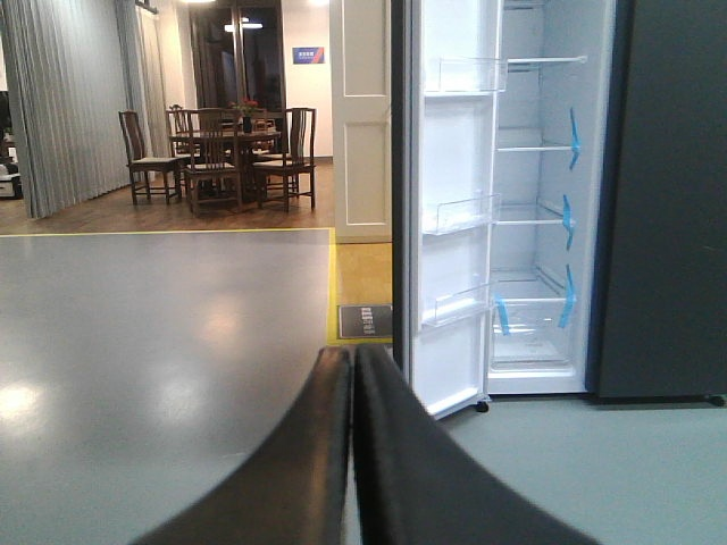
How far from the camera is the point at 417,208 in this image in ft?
4.913

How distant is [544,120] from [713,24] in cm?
61.3

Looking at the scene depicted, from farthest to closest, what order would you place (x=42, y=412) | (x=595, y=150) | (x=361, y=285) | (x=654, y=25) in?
(x=361, y=285) → (x=42, y=412) → (x=595, y=150) → (x=654, y=25)

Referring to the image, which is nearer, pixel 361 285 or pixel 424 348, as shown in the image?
pixel 424 348

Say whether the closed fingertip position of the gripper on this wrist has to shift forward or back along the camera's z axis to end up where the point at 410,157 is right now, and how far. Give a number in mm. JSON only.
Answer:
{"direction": "forward", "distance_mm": 1358}

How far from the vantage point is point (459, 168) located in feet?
5.267

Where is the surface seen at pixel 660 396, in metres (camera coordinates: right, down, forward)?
(1.033, 0.506, 1.888)

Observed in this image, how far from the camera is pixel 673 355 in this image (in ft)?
6.077

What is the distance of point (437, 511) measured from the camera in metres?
0.063

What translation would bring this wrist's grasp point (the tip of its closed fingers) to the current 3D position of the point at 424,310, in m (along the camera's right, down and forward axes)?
(0.213, 0.158, 1.499)

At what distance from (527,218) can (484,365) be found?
71.9cm

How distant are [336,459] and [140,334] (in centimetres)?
259.4

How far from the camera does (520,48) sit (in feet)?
6.079

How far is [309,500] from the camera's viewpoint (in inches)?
2.57

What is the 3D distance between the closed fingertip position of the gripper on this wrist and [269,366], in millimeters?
2174

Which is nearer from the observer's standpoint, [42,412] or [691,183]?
[691,183]

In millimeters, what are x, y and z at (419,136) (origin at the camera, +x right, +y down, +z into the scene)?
(180, -281, 1459)

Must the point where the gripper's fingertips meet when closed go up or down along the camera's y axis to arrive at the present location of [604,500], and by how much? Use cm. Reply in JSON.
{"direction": "down", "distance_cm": 62.0}

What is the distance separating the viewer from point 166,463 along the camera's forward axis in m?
1.582

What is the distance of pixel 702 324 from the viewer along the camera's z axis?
1.826m

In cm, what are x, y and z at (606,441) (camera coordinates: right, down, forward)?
(76.5, 58.7, 169.6)

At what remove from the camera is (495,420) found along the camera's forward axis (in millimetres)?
1816

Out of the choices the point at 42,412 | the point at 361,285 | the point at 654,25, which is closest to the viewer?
the point at 654,25

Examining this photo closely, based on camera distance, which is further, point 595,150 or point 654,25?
point 595,150

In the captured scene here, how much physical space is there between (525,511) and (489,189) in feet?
5.423

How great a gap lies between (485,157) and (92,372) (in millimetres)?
1681

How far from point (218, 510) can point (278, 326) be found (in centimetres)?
251.5
